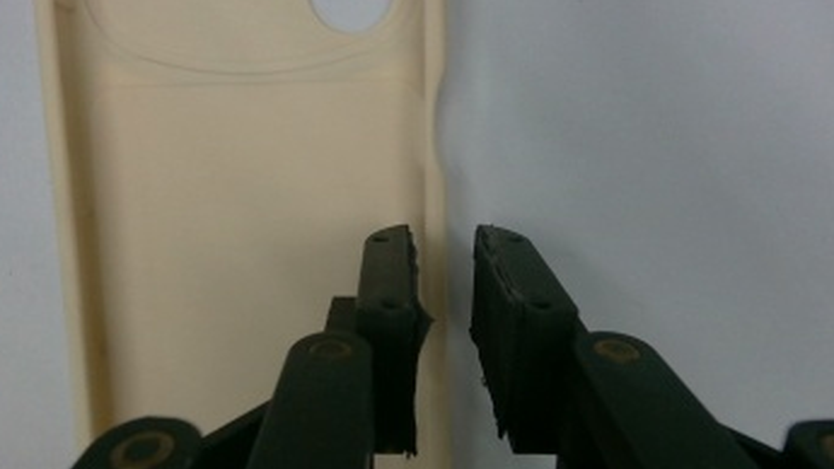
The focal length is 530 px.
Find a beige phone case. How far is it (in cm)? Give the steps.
Location: (240, 119)
Opposite edges: (56, 192), (441, 192)
Size in pixels = 441 − 56 = 385 px
Physical size ≈ 8.3 cm
Distance from the camera = focal length × physical size ÷ size in pixels = 530 × 8.3 ÷ 385 = 11.4 cm
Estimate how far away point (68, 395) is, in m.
0.118
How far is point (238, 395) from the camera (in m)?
0.102
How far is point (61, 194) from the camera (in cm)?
11.3
